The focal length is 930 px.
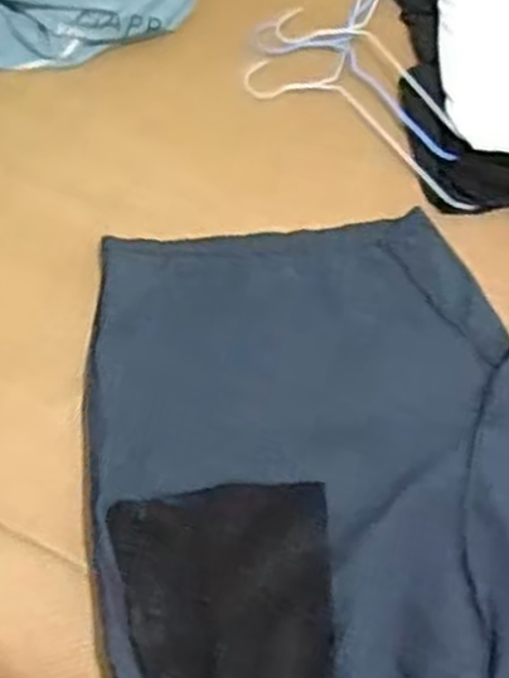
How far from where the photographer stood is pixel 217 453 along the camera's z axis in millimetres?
760

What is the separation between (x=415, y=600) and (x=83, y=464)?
0.881ft

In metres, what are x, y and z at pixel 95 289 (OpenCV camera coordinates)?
(-0.145, -0.045, 0.832)

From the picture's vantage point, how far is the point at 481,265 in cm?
87.6

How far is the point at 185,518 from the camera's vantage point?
72.8 centimetres

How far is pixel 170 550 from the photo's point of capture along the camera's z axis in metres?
0.707

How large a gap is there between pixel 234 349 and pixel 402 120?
326 mm

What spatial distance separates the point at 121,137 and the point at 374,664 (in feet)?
1.797

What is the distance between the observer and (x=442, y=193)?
3.027 ft

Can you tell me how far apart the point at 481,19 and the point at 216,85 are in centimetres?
30.0

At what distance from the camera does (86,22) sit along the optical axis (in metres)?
0.991

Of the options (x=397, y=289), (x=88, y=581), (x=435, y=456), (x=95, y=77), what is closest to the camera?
(x=88, y=581)

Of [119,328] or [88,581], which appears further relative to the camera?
[119,328]

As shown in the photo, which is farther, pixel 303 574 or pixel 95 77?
pixel 95 77

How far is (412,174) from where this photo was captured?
36.66 inches

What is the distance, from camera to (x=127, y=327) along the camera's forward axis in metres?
0.805

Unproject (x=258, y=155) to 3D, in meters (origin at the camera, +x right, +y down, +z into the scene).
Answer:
(0.003, -0.184, 0.934)

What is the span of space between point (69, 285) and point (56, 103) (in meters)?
0.236

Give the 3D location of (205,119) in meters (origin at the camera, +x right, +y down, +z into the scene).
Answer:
(-0.051, -0.227, 0.956)

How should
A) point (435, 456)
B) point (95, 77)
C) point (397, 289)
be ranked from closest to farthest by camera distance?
point (435, 456) < point (397, 289) < point (95, 77)

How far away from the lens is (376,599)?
2.266 ft

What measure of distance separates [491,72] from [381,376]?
0.387 m

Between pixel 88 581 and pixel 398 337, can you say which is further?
pixel 398 337
